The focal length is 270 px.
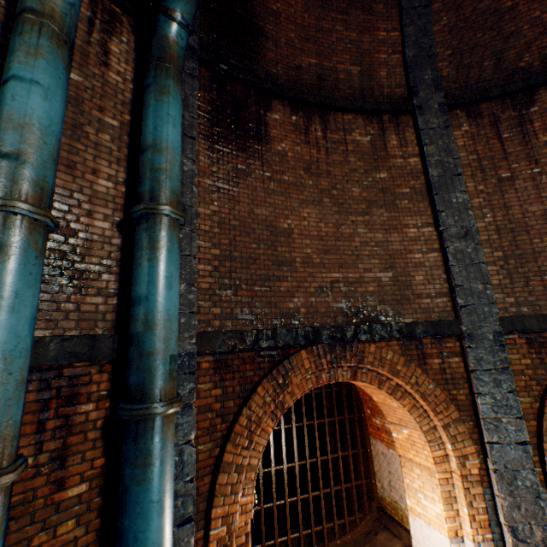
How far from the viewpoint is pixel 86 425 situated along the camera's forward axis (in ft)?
9.19

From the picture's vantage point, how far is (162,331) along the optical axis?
291 cm

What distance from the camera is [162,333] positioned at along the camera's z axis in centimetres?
290

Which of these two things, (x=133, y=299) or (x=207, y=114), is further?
(x=207, y=114)

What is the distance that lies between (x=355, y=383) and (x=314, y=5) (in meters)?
8.40

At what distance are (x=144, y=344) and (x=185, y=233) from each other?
1.61 metres

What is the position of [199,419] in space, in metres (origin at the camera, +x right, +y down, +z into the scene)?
(-0.96, 1.90, 3.56)

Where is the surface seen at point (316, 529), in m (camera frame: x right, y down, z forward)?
(1.03, 6.09, 6.50)

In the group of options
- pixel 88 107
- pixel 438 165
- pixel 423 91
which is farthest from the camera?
pixel 423 91

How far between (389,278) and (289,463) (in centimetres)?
510

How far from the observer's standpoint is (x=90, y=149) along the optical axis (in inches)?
132

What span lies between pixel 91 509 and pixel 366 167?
22.3 ft

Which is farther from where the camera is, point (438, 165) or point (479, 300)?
point (438, 165)

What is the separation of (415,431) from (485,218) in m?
4.41

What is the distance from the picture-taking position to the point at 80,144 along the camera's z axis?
3287mm

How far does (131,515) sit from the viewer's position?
2475 millimetres

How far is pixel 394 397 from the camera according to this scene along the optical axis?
4863mm

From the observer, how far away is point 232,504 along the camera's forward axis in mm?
3439

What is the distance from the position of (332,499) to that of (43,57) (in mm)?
9389

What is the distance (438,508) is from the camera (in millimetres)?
4609

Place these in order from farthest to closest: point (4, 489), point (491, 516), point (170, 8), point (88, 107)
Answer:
point (491, 516) → point (170, 8) → point (88, 107) → point (4, 489)

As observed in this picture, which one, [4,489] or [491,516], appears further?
[491,516]

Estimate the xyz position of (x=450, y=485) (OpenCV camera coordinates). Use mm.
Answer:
(3002, 3595, 4629)
